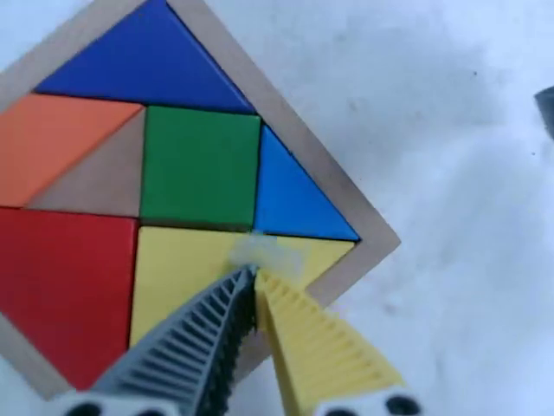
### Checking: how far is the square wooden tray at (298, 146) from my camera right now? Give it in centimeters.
About 12.4 cm.

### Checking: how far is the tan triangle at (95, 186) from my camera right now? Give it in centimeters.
About 12.1 cm.

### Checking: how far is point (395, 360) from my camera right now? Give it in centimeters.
About 13.9 cm.

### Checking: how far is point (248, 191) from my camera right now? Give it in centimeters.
About 12.3 cm.

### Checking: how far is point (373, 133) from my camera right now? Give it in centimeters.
About 13.6 cm.

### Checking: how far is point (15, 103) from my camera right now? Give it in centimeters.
About 11.7 cm.

